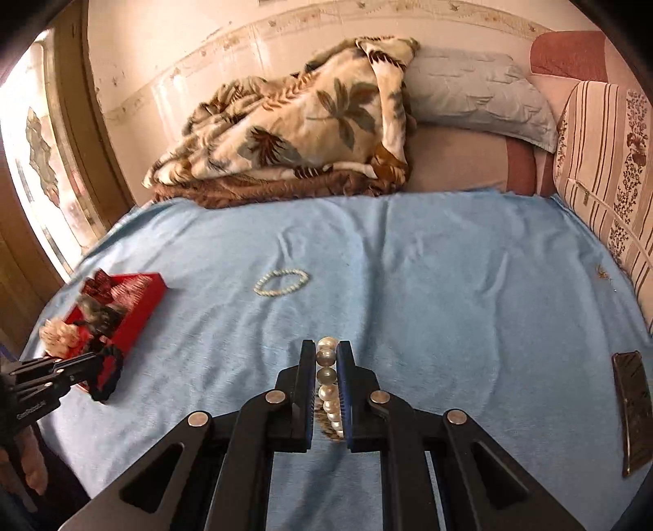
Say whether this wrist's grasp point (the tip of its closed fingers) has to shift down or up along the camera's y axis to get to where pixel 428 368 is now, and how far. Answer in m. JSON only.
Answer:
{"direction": "down", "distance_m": 0.044}

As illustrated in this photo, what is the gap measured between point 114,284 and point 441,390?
1.904ft

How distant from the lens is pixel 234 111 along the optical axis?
1.842 feet

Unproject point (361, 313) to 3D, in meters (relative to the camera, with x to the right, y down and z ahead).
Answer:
(0.043, 0.033, 0.267)

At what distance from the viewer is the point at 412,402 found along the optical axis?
0.189 metres

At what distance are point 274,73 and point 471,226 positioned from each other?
77.8 centimetres

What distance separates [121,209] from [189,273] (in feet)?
3.574

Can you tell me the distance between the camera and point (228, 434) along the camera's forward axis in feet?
0.207

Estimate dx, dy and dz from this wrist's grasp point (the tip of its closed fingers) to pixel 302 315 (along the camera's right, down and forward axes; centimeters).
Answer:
(-2.4, 0.1, 16.0)

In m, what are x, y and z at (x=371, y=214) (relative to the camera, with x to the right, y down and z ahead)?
(0.087, -0.120, 0.427)

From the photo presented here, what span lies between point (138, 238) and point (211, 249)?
364 mm

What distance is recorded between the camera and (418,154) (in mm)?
463

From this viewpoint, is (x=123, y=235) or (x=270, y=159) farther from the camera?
(x=123, y=235)

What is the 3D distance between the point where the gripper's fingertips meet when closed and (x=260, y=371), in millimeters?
137

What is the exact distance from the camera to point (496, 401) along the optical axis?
16.4 cm

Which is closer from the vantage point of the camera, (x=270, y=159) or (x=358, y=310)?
(x=358, y=310)

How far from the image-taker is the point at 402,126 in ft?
1.274

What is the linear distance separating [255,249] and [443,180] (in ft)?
1.399

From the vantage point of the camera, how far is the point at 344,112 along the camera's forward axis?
0.411 meters

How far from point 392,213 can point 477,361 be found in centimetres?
30.0

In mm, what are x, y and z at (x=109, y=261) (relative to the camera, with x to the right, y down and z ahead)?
(-596, -60, 514)

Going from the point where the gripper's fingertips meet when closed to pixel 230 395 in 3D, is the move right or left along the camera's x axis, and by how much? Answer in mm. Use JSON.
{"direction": "left", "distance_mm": 92}

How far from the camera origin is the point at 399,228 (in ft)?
1.258

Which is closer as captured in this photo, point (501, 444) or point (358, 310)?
point (501, 444)

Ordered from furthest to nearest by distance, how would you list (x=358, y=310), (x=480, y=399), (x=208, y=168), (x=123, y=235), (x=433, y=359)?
1. (x=123, y=235)
2. (x=208, y=168)
3. (x=358, y=310)
4. (x=433, y=359)
5. (x=480, y=399)

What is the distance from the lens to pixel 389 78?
0.339m

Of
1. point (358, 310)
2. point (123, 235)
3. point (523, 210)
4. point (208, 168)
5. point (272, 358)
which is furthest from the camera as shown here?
point (123, 235)
